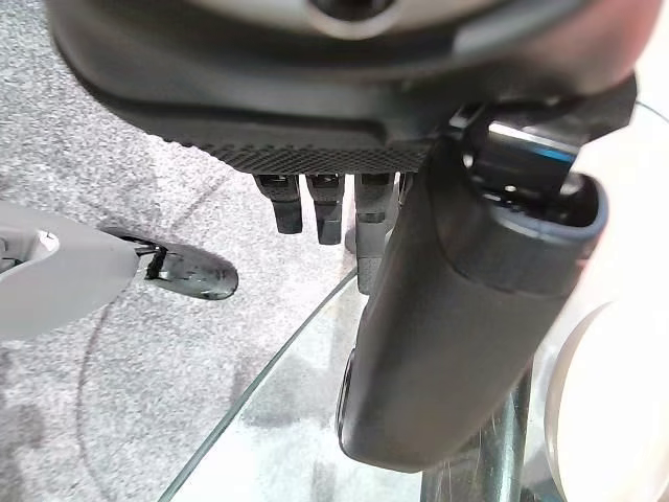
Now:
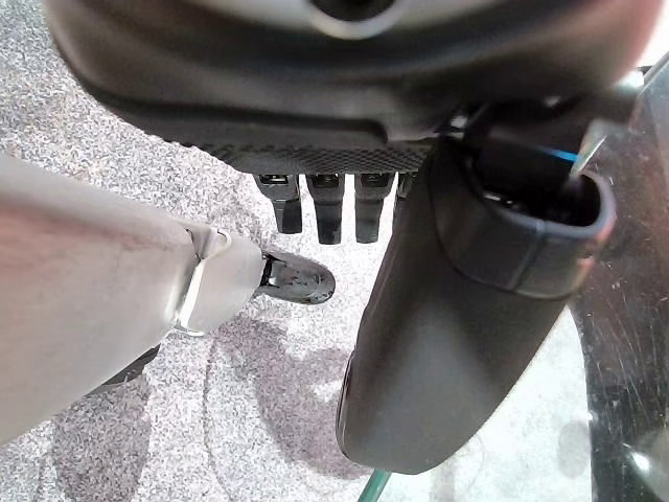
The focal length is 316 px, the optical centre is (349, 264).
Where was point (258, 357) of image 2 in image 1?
[145, 351]
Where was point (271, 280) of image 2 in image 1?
[162, 274]
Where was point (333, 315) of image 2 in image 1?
[234, 312]
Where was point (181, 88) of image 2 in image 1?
on the gripper
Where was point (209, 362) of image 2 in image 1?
[87, 353]
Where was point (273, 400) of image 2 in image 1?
[157, 395]
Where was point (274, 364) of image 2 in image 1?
[162, 359]
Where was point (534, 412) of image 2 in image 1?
hidden
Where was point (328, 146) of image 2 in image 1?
on the gripper
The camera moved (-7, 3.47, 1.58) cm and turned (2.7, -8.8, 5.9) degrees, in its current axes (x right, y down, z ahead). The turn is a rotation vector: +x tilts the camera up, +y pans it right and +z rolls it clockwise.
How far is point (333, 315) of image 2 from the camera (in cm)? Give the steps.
Same point in image 1: (234, 312)
Lens distortion: small
With the camera's turn undone = (234, 312) rotated by (-2.7, 8.8, -5.9) degrees = (292, 334)
Shift in x = 292 - 333 = -41 px
Pixels from centre = 292 - 349 = -57 px
Depth = (focal length · move right - pixels from centre · move ahead) / shift = (316 · (-7) - (-57) · 1.58) / (-41) = (-2212 - (-90.06)) / (-41) = -2121.94 / (-41) = 51.8 cm
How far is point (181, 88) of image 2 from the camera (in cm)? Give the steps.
Same point in image 1: it moves with the camera, so can't triangulate
Estimated depth ≈ 4.9 cm
